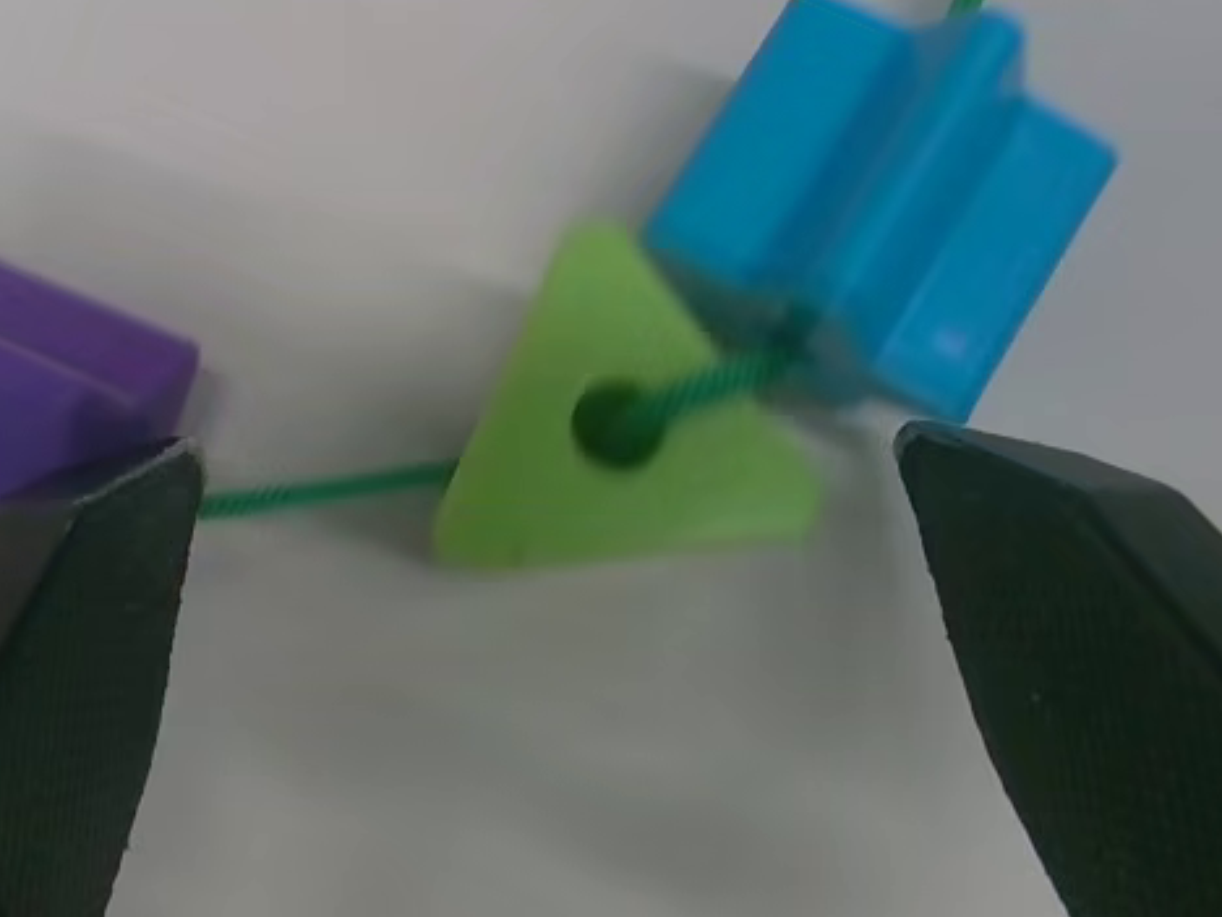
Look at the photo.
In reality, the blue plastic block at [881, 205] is 0.033 metres wide.
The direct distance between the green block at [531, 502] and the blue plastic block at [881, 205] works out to 0.040 metres.
